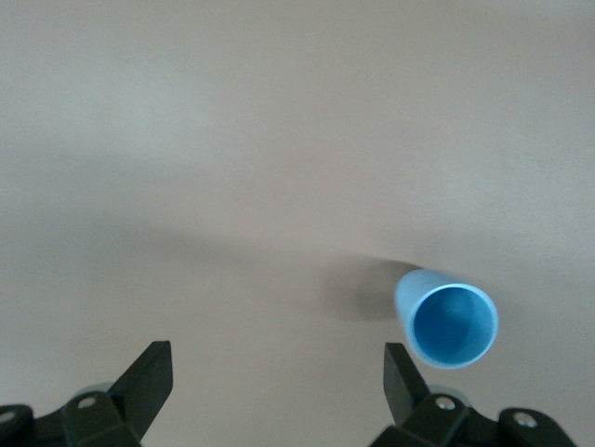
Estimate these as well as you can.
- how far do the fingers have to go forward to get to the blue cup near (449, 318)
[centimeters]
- 21.1 centimeters.
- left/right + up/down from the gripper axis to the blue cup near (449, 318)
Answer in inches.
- 6.6 inches to the right, then 2.1 inches down.
